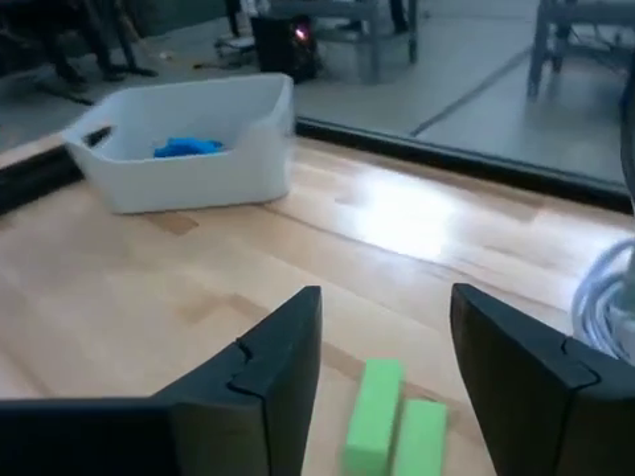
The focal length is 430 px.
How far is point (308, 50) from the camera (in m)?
3.283
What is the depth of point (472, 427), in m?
0.211
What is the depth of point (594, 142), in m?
2.213
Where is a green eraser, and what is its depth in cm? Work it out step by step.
Pixel: (375, 411)
Edge pixels: (353, 414), (394, 421)
Apparent size = √((394 - 353)² + (421 - 414)²) = 42 px
Real size ≈ 2.0 cm
Depth = focal length · real size / apparent size = 430 · 2.0 / 42 = 20.5 cm
